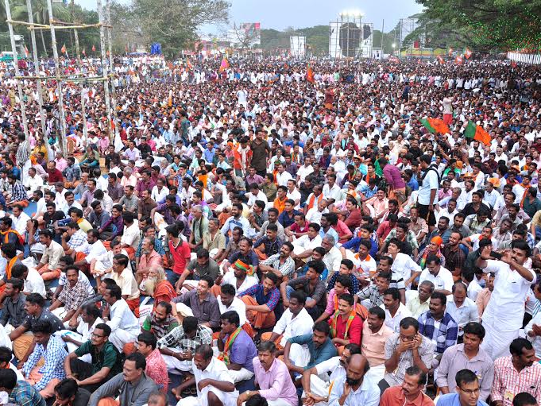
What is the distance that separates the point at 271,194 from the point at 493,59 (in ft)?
232

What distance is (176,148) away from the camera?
1277 cm

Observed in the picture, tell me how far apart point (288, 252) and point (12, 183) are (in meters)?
6.18

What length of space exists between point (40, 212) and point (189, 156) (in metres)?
4.39

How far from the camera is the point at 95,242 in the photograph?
673 cm

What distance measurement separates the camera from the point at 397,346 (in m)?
4.24

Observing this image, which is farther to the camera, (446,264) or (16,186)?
(16,186)

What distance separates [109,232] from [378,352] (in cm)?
472

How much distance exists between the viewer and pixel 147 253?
21.2 feet

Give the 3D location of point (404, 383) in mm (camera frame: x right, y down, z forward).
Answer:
(898, 1206, 3551)

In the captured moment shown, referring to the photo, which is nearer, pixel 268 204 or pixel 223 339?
pixel 223 339

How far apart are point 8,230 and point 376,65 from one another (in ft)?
142

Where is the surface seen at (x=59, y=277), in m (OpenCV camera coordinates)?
(-2.76, 0.98, 6.90)

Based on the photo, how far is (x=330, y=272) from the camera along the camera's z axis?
621 centimetres

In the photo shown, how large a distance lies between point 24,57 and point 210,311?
41410mm

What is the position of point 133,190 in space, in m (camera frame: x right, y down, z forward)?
(-2.27, -0.21, 8.72)

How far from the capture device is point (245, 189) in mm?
10012

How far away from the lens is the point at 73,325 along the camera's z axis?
5655 millimetres

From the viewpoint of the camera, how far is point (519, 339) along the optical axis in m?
3.92

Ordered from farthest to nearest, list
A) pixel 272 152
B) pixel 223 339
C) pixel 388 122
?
pixel 388 122 → pixel 272 152 → pixel 223 339

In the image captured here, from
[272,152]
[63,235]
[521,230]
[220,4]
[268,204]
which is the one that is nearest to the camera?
[521,230]

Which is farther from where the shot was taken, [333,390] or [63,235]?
[63,235]

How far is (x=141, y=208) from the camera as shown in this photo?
8.41 m
